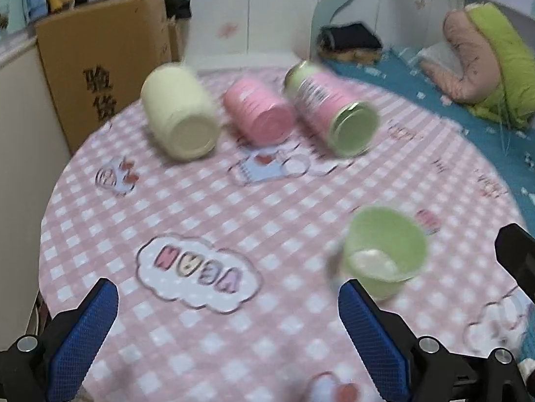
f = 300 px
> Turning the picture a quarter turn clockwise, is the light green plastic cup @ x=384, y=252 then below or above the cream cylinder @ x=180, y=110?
below
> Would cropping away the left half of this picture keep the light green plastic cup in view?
yes
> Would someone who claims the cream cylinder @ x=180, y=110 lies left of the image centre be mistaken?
no
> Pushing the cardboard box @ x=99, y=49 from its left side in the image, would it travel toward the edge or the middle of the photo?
the middle
